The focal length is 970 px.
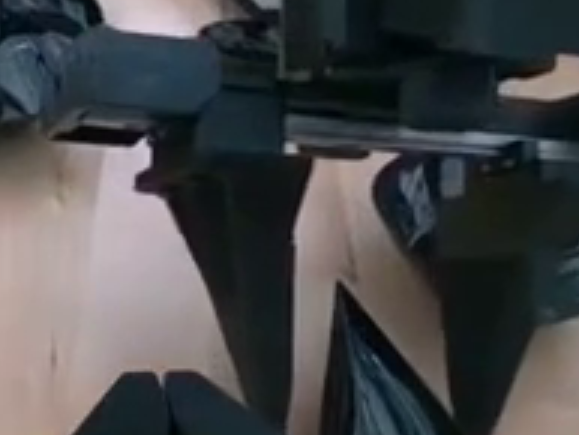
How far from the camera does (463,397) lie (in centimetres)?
28.1

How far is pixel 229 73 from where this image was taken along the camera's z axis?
23.5 centimetres

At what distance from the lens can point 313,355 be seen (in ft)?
1.02

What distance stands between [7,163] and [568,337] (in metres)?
0.20

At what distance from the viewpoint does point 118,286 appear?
31.0cm

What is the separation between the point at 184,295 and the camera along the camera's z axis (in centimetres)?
31.6

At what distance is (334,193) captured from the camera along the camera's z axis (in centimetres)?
38.6

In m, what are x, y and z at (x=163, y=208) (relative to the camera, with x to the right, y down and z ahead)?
(-0.046, -0.003, 0.349)

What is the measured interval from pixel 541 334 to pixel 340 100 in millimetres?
140

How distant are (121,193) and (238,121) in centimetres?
12.6

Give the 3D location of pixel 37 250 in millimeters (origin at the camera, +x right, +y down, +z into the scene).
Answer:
(-83, 11, 312)

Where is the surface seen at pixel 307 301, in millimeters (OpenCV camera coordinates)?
(4, 28, 330)

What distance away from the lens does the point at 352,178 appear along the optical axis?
40.0cm

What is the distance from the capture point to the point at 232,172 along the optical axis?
0.24 meters

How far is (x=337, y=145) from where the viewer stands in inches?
10.33
